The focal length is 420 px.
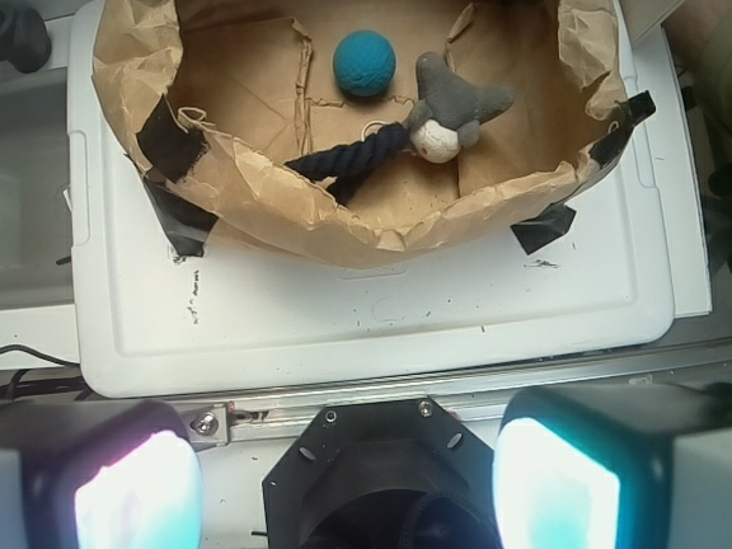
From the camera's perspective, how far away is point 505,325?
283mm

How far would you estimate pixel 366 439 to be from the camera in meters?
0.25

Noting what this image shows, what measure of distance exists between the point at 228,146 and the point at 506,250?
7.87 inches

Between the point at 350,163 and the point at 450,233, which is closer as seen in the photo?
the point at 450,233

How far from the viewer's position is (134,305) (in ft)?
0.89

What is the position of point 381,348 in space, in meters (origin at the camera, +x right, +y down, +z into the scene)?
(0.011, 0.049, 0.276)

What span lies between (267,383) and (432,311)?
0.12m

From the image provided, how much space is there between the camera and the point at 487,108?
0.796ft

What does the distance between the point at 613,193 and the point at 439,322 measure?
15.4cm

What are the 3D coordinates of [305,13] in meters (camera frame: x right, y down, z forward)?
(-0.042, -0.185, 0.288)

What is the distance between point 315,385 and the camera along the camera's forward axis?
27.4cm

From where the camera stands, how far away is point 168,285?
27.4 cm

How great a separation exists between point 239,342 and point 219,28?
0.22m

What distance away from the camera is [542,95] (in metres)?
0.29

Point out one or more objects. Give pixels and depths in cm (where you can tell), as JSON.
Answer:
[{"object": "white plastic lid", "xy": [376, 319], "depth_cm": 27.8}, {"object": "paper bag", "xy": [327, 224], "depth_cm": 15.3}, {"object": "rope", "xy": [347, 155]}, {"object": "grey bin", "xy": [9, 197], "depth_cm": 32.1}, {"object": "plush toy", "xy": [451, 109], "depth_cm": 24.5}, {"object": "blue ball", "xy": [366, 65], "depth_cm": 26.0}]

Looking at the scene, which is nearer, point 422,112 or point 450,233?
point 450,233

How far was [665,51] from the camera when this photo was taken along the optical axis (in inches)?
12.18

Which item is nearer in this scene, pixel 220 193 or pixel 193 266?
pixel 220 193
